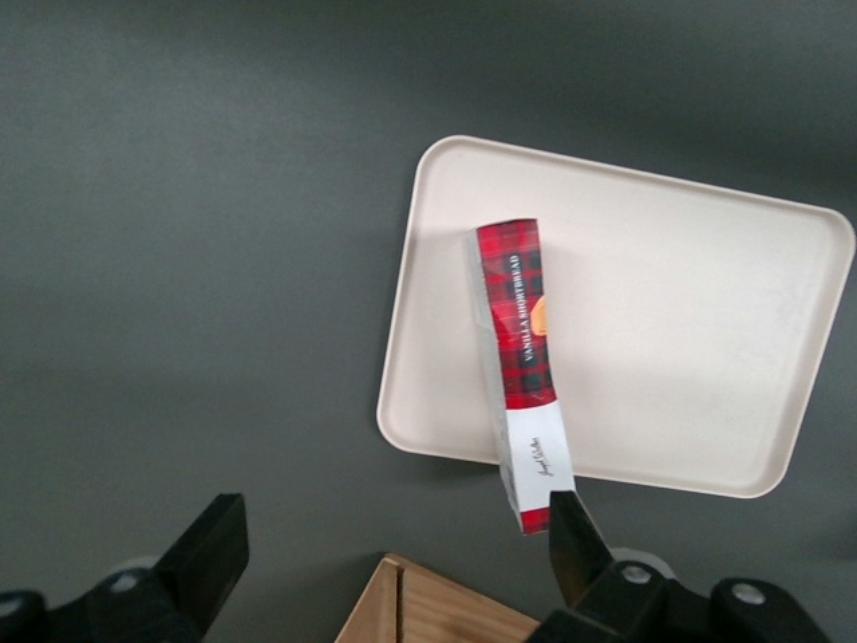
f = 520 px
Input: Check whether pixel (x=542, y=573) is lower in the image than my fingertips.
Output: yes
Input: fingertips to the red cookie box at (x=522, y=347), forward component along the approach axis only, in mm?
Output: 167 millimeters
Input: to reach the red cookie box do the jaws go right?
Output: yes
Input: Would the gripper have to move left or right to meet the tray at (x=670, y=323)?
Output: right
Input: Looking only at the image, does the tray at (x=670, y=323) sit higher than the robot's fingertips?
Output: yes
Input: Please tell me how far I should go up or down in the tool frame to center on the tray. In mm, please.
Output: up by 9 millimeters
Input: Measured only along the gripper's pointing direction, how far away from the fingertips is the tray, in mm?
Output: 286 millimeters
